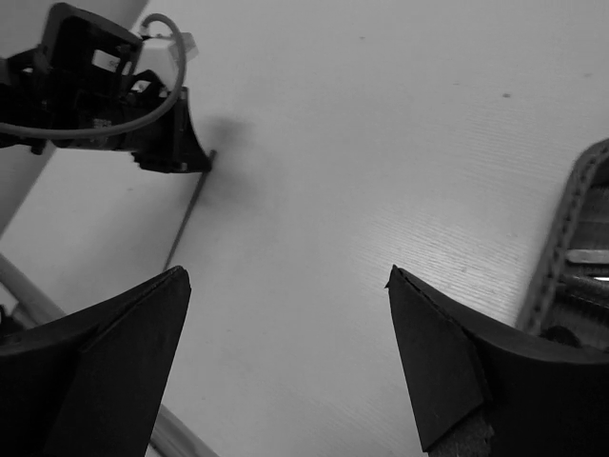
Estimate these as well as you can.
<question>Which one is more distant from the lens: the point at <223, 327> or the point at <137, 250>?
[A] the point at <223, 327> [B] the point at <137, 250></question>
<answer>B</answer>
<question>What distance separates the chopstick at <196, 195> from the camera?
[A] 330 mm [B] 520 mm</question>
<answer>B</answer>
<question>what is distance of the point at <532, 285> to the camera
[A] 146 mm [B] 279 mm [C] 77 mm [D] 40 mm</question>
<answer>B</answer>
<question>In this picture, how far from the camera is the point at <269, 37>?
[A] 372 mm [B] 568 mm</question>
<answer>B</answer>
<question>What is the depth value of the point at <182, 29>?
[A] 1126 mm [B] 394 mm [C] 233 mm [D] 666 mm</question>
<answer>D</answer>
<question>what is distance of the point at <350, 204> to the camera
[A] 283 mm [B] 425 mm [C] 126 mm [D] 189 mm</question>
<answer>B</answer>
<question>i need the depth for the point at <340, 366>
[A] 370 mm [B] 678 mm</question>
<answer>A</answer>
